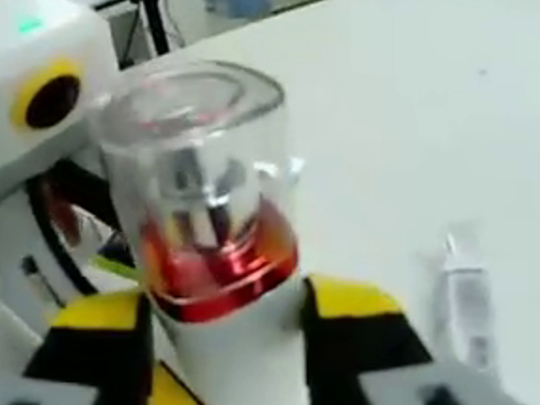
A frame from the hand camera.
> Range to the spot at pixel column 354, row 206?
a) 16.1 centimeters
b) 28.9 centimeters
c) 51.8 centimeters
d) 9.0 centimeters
b
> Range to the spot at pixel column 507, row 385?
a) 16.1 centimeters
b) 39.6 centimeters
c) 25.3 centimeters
a
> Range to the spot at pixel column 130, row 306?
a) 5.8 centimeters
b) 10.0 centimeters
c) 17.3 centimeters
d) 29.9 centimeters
b
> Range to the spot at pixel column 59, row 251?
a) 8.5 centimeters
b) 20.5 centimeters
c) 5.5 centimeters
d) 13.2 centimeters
d
